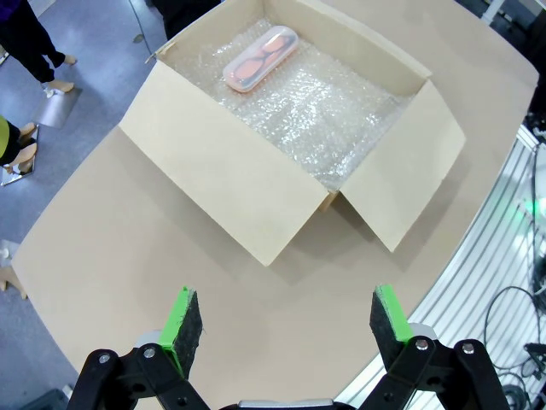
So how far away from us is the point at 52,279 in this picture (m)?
0.46

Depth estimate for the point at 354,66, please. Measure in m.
0.51

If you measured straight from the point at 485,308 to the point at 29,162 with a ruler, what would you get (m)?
2.39

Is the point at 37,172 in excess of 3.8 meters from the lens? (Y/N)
N.

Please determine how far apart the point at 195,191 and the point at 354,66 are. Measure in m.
0.36

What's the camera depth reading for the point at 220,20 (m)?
0.48

